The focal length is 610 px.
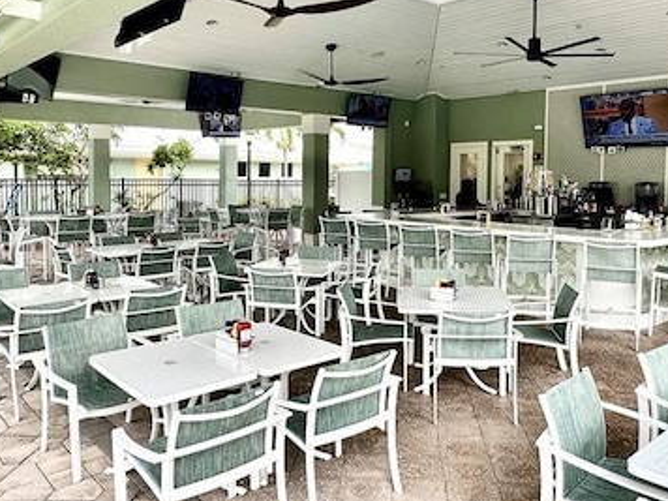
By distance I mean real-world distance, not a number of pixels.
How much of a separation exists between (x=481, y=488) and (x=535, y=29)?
6.93m

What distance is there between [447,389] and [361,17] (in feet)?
19.1

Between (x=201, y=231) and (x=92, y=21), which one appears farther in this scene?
(x=201, y=231)

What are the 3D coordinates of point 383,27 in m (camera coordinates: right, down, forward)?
(0.75, -3.34, 8.84)

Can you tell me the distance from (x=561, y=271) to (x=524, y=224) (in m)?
0.90

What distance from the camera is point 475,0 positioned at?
809cm

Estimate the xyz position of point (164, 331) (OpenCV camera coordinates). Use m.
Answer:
(-1.14, 0.53, 4.28)

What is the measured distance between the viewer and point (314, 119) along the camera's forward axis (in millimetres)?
12065

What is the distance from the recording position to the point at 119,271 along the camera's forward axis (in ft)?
17.1

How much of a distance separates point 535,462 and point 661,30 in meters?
6.95

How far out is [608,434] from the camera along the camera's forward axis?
145 inches

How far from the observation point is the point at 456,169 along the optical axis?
42.9 ft

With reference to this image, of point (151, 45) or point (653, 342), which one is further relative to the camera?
point (151, 45)

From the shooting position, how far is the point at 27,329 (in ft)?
13.1

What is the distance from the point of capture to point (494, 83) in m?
11.3

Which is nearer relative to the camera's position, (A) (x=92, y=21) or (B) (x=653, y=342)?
(A) (x=92, y=21)

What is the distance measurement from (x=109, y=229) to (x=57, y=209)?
5.04m

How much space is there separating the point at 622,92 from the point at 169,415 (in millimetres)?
9555

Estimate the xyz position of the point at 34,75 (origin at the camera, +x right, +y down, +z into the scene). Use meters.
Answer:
(-4.17, -2.46, 8.61)

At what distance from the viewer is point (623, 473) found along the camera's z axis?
7.53ft

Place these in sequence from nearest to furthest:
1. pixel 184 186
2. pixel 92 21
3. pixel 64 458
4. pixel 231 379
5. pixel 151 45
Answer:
pixel 231 379, pixel 64 458, pixel 92 21, pixel 151 45, pixel 184 186

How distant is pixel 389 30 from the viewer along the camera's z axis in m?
9.00

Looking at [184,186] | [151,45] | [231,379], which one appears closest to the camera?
[231,379]
